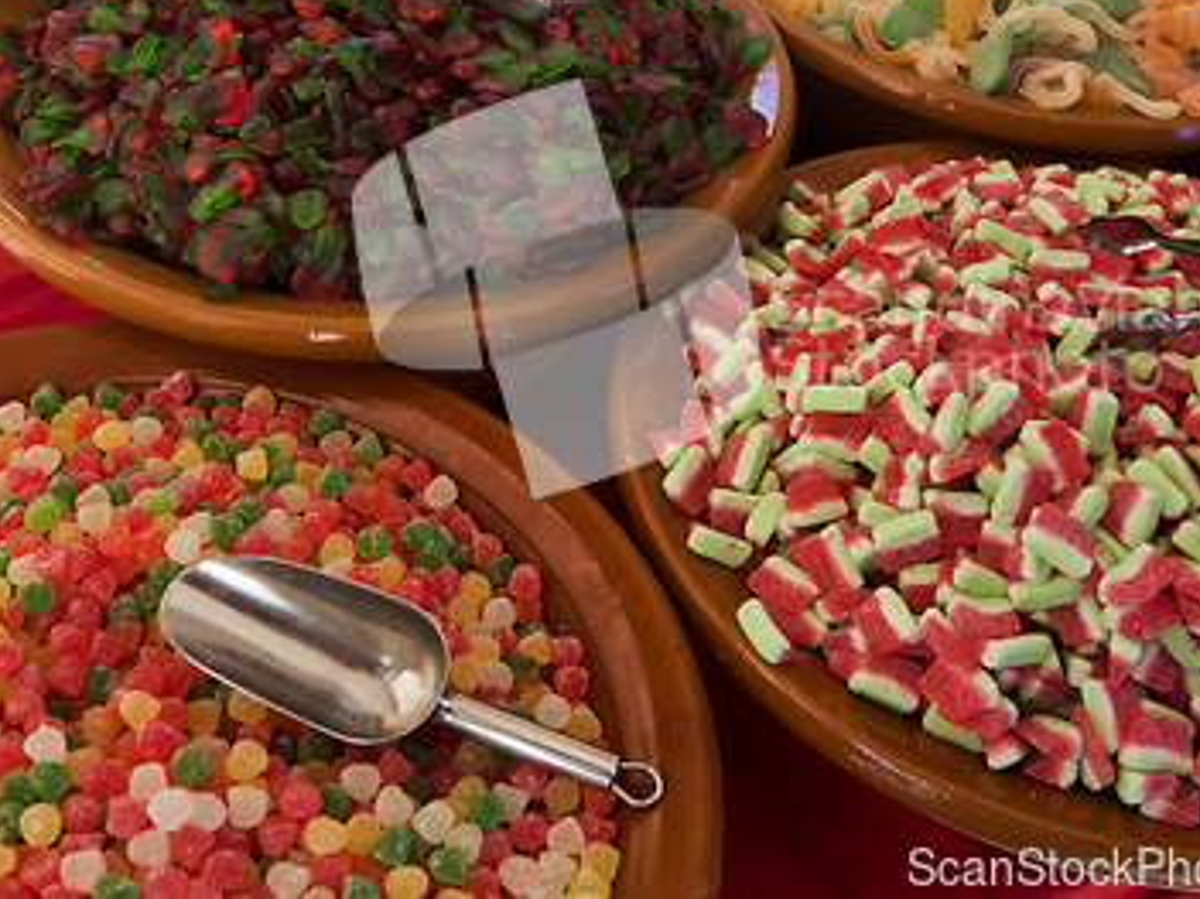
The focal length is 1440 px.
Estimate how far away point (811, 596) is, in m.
0.59
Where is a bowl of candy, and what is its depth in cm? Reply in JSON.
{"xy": [360, 114], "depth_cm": 65.6}
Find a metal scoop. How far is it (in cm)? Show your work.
Location: (357, 664)
Edge pixels: (165, 589), (661, 791)
Span in pixels = √((661 − 165)² + (791 − 589)²) = 536 px
True span ≈ 20.2 cm
Depth = focal length × true span ÷ span in pixels = 1440 × 20.2 ÷ 536 = 54.3 cm
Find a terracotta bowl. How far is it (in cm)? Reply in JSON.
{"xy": [288, 312], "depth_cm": 62.2}
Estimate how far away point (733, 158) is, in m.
0.73
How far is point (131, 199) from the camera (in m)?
0.63
